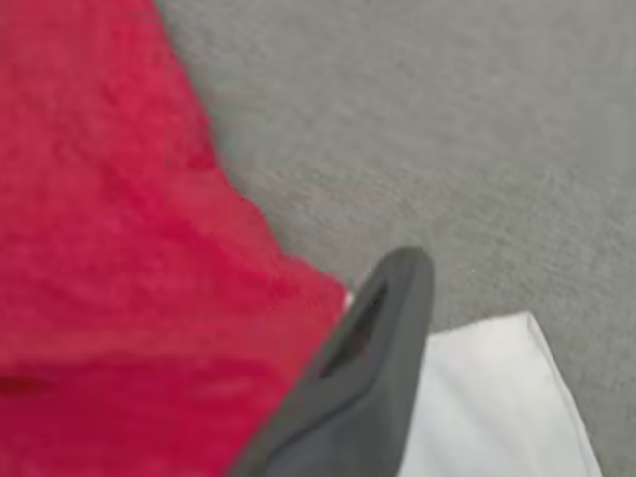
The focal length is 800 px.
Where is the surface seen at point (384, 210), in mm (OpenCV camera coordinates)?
(21, -9, 254)

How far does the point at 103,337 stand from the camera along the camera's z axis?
0.233m

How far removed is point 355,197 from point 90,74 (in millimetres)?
85

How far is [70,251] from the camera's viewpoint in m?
0.245

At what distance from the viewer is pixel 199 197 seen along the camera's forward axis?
243mm

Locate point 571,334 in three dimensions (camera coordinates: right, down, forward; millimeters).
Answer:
(77, 30, 237)

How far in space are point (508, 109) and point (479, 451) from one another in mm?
114

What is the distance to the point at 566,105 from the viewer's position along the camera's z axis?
0.264m

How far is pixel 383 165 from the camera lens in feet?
0.851

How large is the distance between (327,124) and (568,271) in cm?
9.1

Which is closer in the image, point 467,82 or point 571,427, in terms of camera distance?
point 571,427

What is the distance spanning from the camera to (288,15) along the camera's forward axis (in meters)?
0.281

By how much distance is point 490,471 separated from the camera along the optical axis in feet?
0.722

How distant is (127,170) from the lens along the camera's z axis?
0.823 feet

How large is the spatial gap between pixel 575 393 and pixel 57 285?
0.147m

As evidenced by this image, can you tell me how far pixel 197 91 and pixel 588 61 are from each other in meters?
0.131

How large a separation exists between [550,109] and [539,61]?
20 mm

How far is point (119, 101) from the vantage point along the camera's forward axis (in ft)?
0.856

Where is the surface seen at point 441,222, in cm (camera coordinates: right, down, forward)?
(3.8, -0.5, 25.1)
